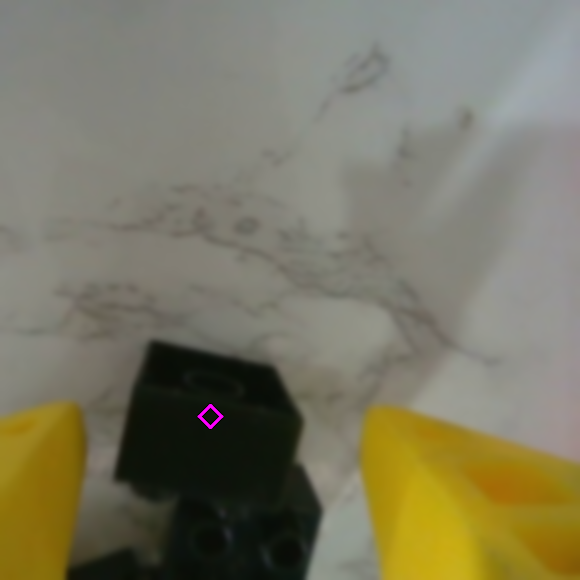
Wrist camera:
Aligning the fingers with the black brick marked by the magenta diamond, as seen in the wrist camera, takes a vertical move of 0.008 metres up.
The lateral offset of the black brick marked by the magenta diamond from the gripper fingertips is 0.002 metres left.
